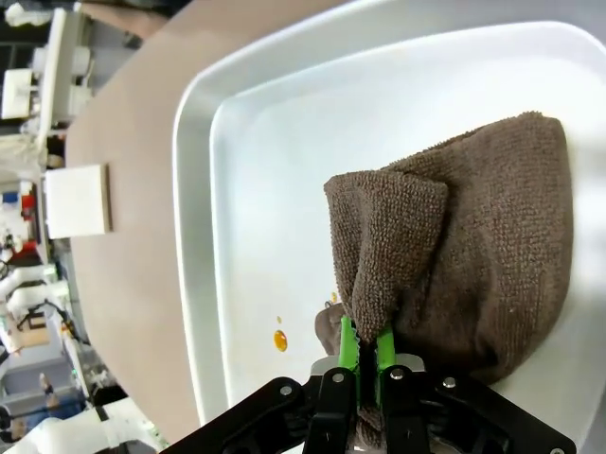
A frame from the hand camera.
The point at (418, 173) has a depth from the camera of 12.2 cm.
The distance from the camera to the point at (483, 225) is 10.6 cm.
By my estimate, the point at (118, 145) is 41.2 cm from the camera.
The estimated depth of the point at (164, 251) from the camera is 33.2 cm.
